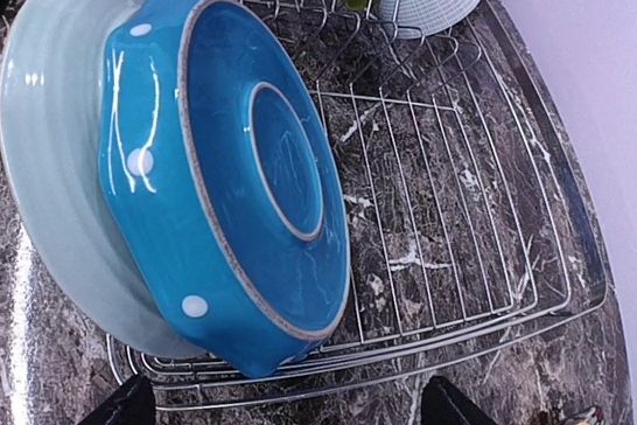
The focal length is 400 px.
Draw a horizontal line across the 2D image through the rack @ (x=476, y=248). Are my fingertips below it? Yes.
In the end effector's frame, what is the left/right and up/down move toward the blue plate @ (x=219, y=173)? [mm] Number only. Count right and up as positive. [-23, +37]
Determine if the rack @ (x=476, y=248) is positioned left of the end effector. No.
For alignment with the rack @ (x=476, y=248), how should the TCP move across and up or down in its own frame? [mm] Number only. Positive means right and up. [+170, -98]
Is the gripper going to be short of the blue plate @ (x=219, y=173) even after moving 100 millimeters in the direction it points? No.
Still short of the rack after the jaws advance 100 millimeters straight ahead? Yes.
